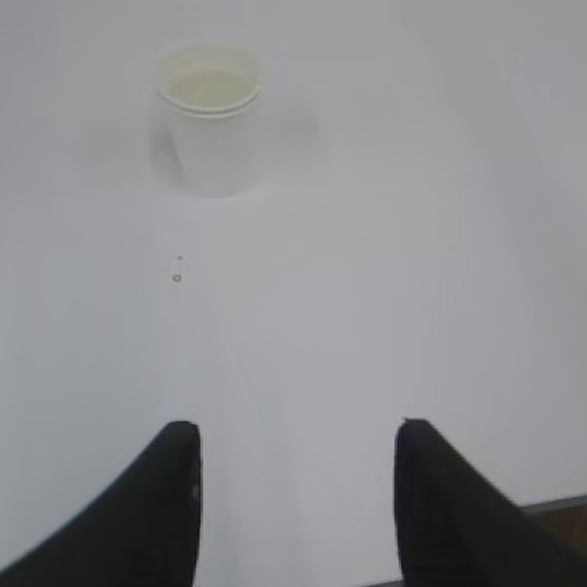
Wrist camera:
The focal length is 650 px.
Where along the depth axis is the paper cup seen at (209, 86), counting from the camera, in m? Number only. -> 0.455
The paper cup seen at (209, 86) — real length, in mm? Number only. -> 104
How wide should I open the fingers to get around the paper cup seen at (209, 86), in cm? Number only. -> 5.5
